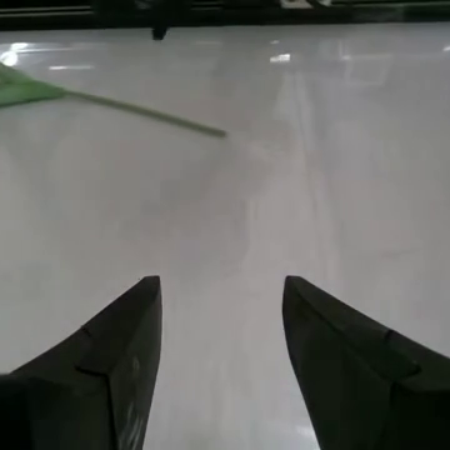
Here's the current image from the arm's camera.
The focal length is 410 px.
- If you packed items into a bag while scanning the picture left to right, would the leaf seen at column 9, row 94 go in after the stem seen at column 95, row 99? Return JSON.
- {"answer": "no"}
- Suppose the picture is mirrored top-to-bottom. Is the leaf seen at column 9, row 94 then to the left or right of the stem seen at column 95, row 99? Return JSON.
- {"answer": "left"}
